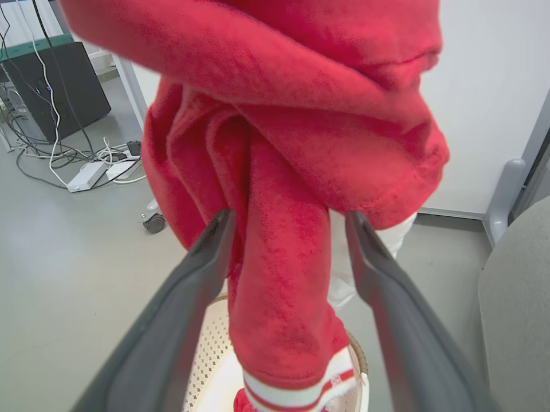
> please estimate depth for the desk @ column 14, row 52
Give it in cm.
approximately 134.6 centimetres
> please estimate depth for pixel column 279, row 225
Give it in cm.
approximately 10.6 centimetres
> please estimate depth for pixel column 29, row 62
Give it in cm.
approximately 141.8 centimetres
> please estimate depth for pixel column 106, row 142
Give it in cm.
approximately 151.6 centimetres
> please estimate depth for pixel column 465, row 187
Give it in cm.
approximately 65.5 centimetres
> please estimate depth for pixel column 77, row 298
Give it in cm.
approximately 74.4 centimetres
